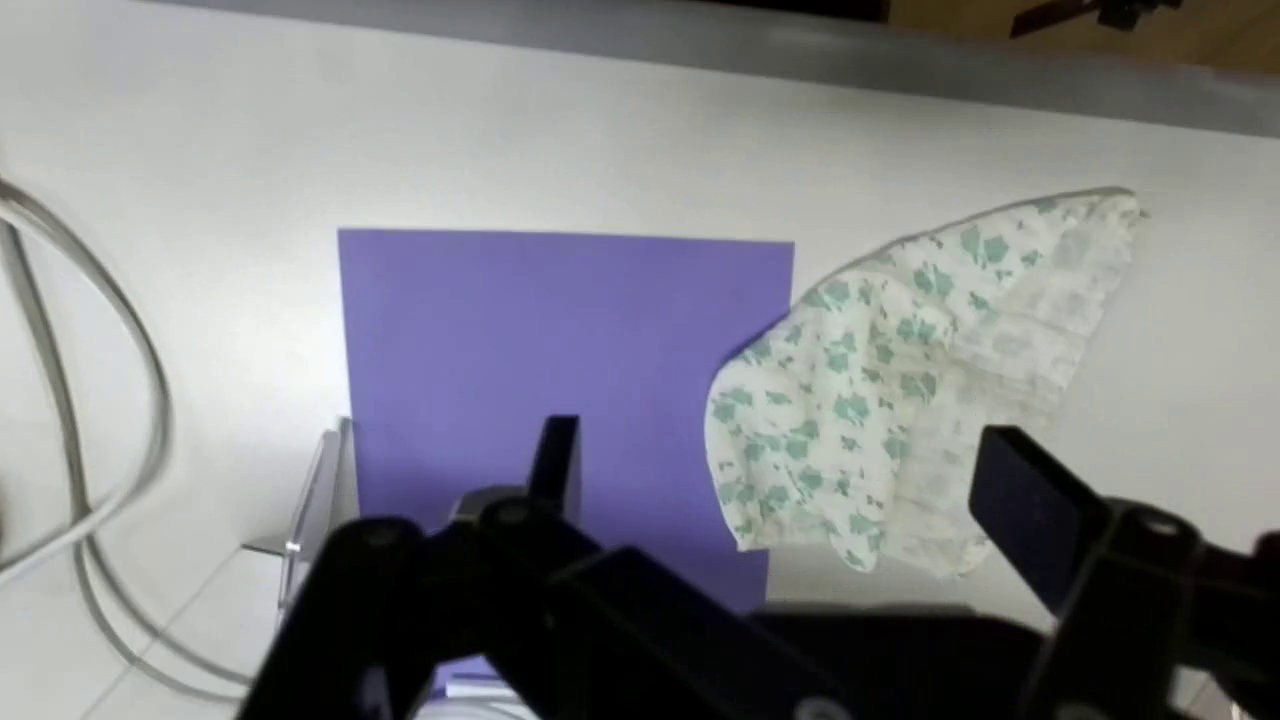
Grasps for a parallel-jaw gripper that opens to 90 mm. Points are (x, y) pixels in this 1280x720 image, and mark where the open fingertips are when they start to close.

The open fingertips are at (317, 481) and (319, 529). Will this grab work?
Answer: No

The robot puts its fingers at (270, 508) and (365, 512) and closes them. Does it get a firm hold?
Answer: Yes

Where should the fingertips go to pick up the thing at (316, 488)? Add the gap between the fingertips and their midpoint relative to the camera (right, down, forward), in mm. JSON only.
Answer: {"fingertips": [[291, 500], [344, 510]], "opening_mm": 31, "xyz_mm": [-194, 84, 437]}

